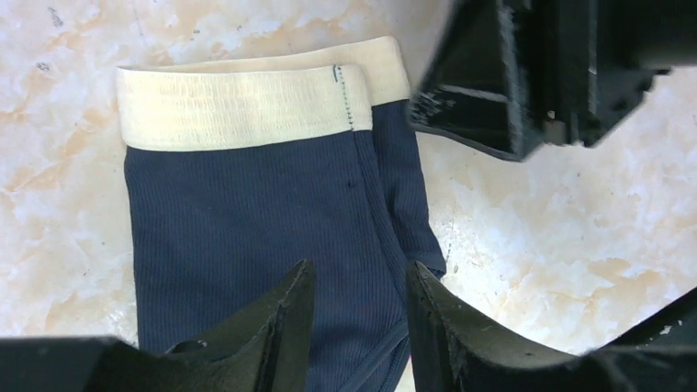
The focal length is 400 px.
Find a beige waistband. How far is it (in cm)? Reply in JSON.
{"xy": [188, 110], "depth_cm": 19.9}
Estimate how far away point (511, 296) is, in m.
0.242
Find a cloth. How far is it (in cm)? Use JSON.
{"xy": [270, 184], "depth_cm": 20.5}
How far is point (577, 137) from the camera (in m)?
0.134
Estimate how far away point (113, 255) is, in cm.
20.7
